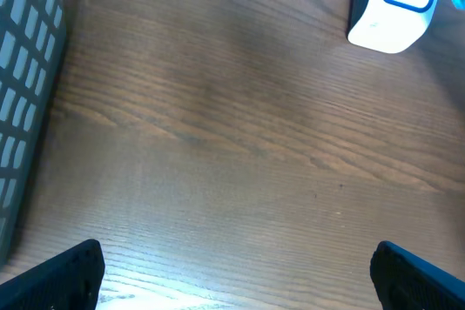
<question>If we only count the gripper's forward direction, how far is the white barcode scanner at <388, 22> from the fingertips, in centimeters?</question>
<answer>About 32.6 cm</answer>
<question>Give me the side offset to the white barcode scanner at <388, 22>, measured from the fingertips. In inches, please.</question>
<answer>7.7 in right</answer>
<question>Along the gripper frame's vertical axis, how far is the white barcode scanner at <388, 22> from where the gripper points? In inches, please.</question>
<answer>2.8 in up</answer>
